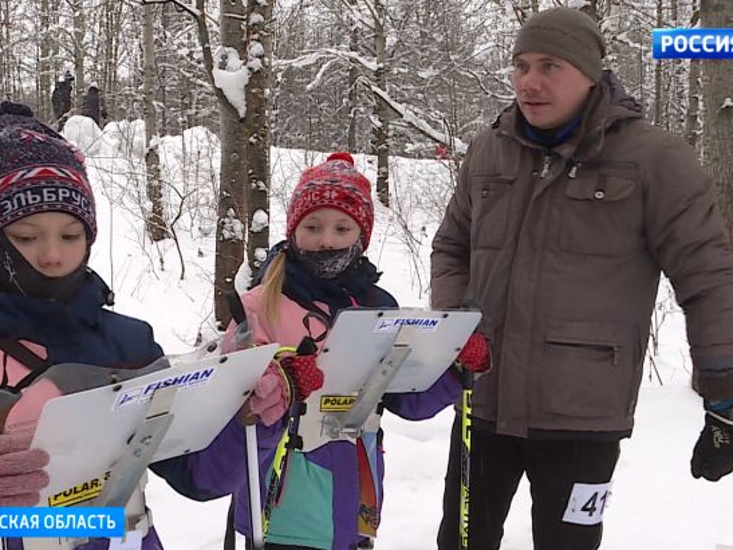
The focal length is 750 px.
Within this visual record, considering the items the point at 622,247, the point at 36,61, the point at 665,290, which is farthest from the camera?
the point at 36,61

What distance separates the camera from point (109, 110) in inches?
863

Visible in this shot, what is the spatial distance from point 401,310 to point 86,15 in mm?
15556

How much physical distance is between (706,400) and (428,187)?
14053mm

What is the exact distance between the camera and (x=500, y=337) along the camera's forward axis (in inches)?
97.3

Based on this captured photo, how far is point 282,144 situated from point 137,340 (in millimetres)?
27468

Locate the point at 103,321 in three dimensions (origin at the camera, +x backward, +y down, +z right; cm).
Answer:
(-169, 11, -61)

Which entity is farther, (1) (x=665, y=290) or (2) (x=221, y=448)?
(1) (x=665, y=290)

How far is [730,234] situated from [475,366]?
3.55 meters

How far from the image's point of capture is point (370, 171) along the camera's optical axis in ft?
58.3

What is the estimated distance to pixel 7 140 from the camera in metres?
1.61

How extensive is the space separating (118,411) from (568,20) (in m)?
1.84

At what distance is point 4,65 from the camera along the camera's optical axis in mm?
24381

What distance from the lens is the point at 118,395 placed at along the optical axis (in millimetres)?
1183

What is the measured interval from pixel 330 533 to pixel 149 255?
831cm

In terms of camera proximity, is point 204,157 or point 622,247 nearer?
point 622,247

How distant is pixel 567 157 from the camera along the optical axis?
234 cm

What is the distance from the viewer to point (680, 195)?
228cm

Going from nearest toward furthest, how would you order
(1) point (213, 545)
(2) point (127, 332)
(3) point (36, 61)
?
(2) point (127, 332) < (1) point (213, 545) < (3) point (36, 61)

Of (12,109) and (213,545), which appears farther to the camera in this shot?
(213,545)

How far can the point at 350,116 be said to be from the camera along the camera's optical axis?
24.1m

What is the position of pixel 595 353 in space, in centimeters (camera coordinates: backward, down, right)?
(-236, 24, 70)

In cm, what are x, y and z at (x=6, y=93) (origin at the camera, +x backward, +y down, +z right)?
(-2029, -512, -1014)
